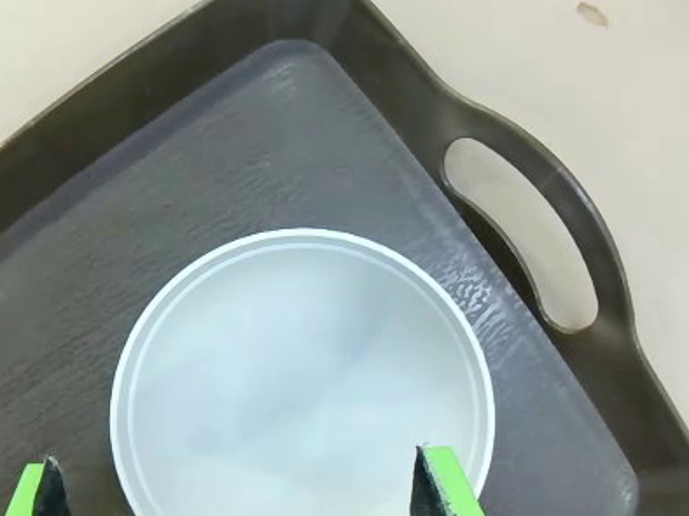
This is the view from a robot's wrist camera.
In the depth comparison of pixel [646, 186] and pixel [588, 249], the closer one is pixel [588, 249].
Of pixel [494, 161] and the brown tray at [579, 217], the one nearer the lens is the brown tray at [579, 217].
Judging by eye, the white bowl at [298, 399] is 22.3 centimetres from the camera.
